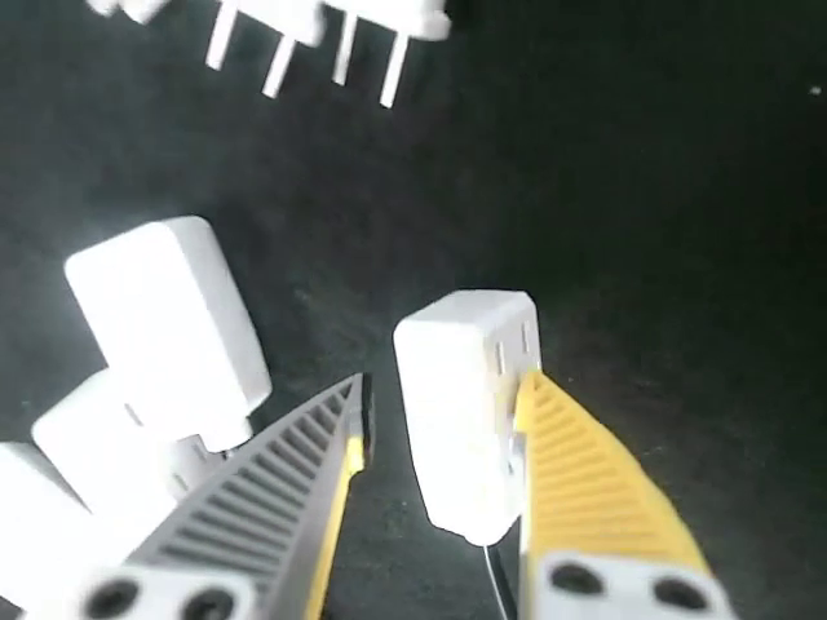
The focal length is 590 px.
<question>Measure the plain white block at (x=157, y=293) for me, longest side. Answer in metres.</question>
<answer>0.058 m</answer>
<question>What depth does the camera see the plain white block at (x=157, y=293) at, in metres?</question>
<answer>0.135 m</answer>
